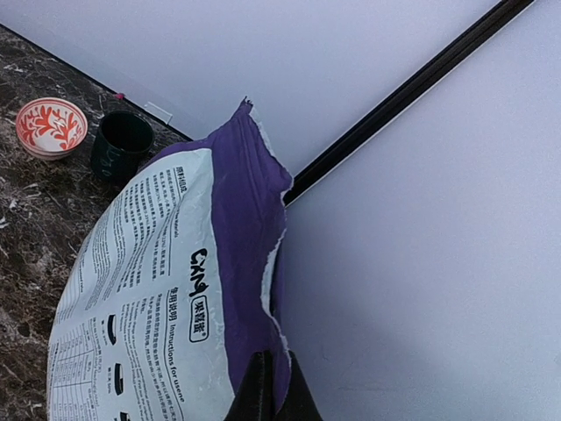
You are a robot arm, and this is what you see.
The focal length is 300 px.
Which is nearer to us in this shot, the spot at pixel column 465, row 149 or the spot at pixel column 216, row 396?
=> The spot at pixel column 216, row 396
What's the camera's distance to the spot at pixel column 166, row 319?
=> Approx. 133 mm
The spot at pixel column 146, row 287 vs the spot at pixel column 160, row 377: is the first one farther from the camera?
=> Yes
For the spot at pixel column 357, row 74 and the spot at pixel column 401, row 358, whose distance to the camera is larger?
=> The spot at pixel column 357, row 74
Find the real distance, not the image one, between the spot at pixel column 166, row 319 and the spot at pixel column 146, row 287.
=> Approx. 27 mm
